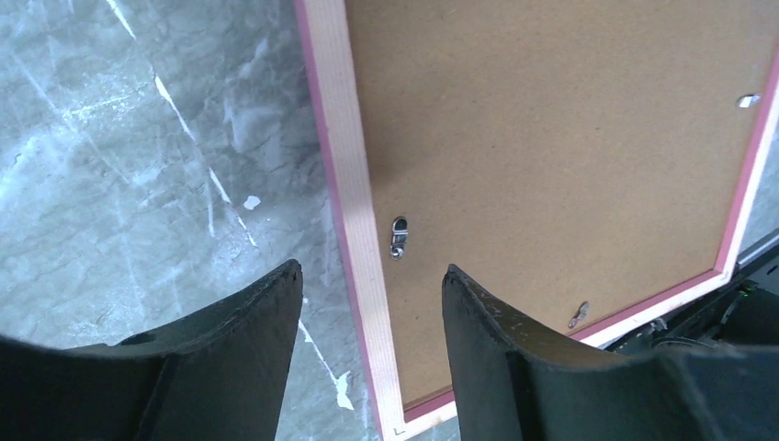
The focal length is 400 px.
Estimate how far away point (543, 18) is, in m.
0.197
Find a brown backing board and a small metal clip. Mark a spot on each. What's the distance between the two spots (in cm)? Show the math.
Brown backing board: at (556, 126), depth ≈ 22.1 cm
Small metal clip: at (399, 224), depth ≈ 20.5 cm
Difference in the image plane ≈ 10.4 cm
Depth difference = 22.1 - 20.5 = 1.6 cm
Total distance = sqrt(difference in the image plane^2 + depth difference^2) = sqrt(10.4^2 + 1.6^2) = 10.5 cm
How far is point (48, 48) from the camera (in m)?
0.135
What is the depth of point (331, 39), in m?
0.152
